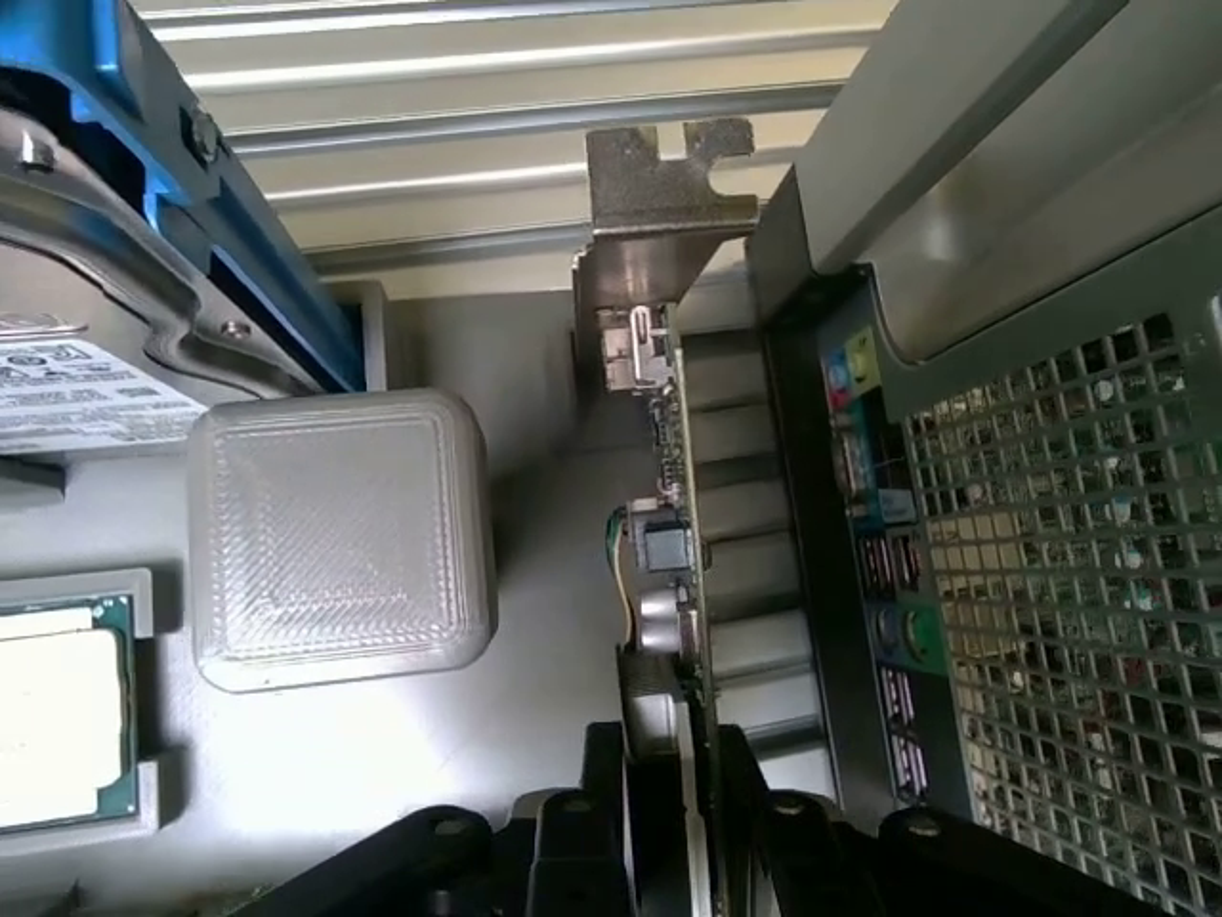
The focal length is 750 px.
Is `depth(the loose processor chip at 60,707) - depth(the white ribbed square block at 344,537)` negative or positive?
positive
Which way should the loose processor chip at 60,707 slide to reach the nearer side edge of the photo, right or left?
left
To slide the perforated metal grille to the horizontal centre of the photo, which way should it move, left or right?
left
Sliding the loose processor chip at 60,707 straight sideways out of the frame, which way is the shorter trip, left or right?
left
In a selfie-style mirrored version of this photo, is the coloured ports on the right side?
no
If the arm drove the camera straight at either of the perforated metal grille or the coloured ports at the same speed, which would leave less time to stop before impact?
the perforated metal grille
